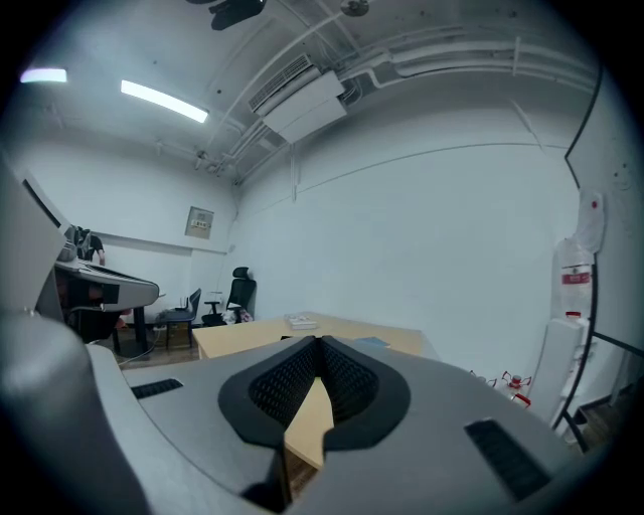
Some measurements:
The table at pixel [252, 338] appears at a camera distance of 673 millimeters.
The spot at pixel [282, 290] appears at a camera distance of 1706 millimeters.
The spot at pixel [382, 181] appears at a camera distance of 1148 millimeters.
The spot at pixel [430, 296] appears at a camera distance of 859 millimeters.
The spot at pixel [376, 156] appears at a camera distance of 1200 millimeters.
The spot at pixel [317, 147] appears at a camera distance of 1696 millimeters.
